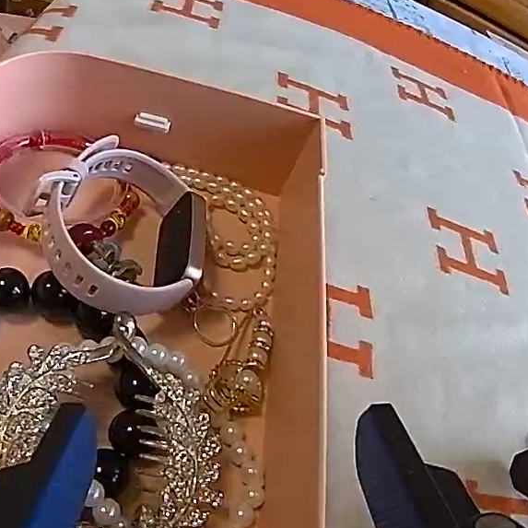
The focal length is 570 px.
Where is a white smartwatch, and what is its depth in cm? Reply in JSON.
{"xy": [183, 208], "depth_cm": 20.7}
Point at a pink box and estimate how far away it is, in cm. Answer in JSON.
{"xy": [265, 146], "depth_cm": 23.4}
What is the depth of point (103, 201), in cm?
22.1
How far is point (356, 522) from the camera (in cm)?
17.6
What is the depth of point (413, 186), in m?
0.297
